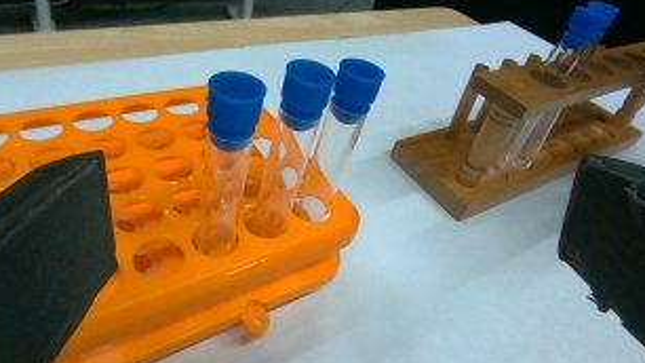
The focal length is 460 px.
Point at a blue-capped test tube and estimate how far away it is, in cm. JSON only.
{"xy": [310, 77], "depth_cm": 14.6}
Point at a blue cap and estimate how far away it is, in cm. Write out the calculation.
Location: (235, 87)
Opposite edges: (231, 151), (238, 73)
Size in pixels = sqrt((238 - 231)**2 + (151 - 73)**2) = 78 px
Physical size ~ 2.3 cm
Depth = focal length * physical size / size in pixels = 460 * 2.3 / 78 = 13.6 cm
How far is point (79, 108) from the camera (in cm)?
22.3
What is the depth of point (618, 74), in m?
0.293
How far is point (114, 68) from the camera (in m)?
0.346
